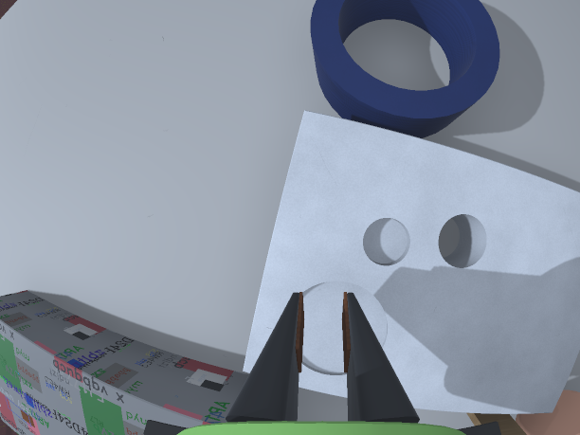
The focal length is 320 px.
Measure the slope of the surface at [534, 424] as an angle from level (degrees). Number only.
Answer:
90
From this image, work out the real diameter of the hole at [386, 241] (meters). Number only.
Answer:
0.023
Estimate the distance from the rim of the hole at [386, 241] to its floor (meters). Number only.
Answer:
0.007
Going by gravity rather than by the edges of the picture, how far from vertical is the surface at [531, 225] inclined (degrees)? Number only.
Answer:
90
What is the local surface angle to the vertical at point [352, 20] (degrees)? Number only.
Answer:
0
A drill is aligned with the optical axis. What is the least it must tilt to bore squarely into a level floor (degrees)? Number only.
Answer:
8
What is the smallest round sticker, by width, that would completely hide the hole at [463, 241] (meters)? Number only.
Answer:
0.027
